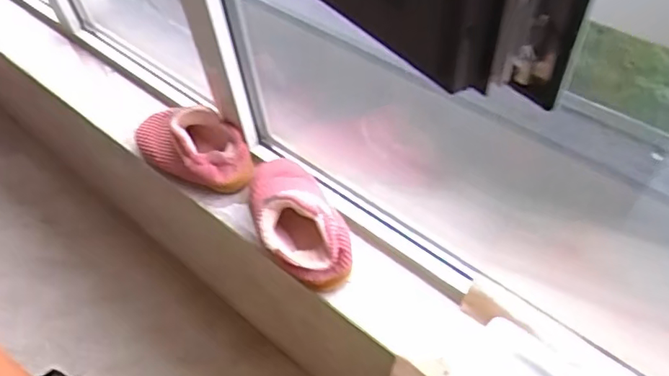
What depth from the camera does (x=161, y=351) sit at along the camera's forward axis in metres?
1.286

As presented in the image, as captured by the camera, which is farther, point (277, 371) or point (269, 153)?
point (277, 371)

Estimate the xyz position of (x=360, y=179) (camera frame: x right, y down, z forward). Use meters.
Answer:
(0.046, -0.014, 0.962)

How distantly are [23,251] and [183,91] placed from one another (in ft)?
2.243

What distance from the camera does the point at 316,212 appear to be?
820 mm

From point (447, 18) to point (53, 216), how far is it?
1.548 m

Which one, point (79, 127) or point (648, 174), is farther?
point (79, 127)

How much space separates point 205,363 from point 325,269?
600 mm

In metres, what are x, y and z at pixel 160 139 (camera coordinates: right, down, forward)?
(-0.305, -0.085, 0.969)

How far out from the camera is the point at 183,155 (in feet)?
3.121

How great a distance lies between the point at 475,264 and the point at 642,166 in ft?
0.897

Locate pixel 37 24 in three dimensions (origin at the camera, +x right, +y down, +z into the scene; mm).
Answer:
(-733, -404, 1365)

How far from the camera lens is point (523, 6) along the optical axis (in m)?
0.245

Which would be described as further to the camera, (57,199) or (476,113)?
(57,199)

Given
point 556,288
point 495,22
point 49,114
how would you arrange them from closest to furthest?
1. point 495,22
2. point 556,288
3. point 49,114

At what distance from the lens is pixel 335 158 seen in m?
0.978

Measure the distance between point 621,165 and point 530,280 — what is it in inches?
8.41

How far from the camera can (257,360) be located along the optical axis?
49.22 inches

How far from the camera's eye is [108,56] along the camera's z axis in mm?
1204

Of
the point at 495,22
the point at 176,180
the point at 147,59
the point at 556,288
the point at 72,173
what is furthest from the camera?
the point at 72,173

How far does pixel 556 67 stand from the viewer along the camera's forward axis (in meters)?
0.278

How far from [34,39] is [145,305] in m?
0.709

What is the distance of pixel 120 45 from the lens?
120.1 centimetres
